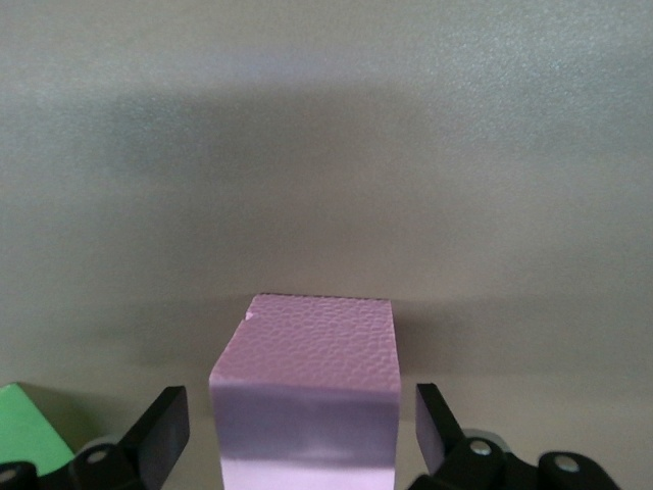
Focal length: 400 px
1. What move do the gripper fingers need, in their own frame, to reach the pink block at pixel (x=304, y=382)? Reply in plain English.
Move 0.1 in to the right, 0.9 in up and 1.6 in back.
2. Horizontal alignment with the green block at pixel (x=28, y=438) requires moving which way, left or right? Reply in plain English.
It's left for the green block at pixel (x=28, y=438).
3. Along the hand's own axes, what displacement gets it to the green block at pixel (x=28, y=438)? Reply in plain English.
Measured from the fingertips in the tool frame, the green block at pixel (x=28, y=438) lies 5.6 in to the left, 1.7 in down and 1.3 in forward.
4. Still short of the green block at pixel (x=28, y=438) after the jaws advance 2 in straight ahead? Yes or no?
no
